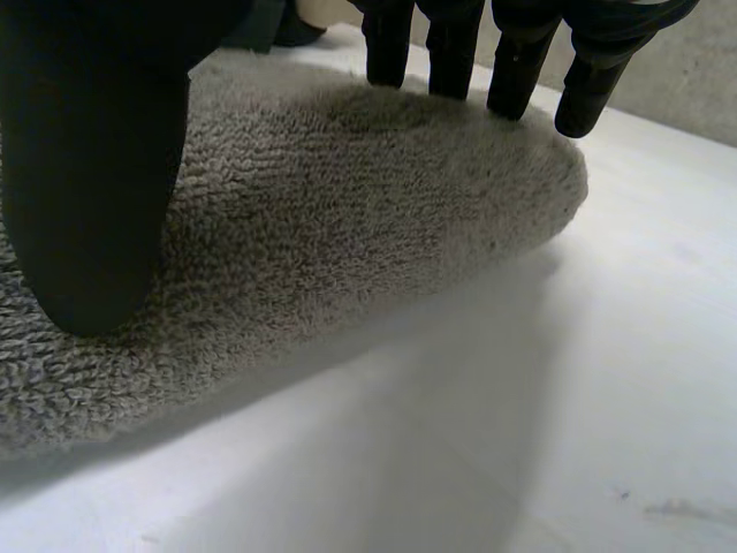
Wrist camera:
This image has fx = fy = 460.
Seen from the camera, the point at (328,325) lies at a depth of 0.133 m.
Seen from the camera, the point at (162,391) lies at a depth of 0.113 m.
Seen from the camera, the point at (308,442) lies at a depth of 0.118 m.
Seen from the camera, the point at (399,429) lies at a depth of 0.126 m.
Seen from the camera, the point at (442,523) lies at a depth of 0.106 m.
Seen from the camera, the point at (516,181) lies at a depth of 0.156 m.
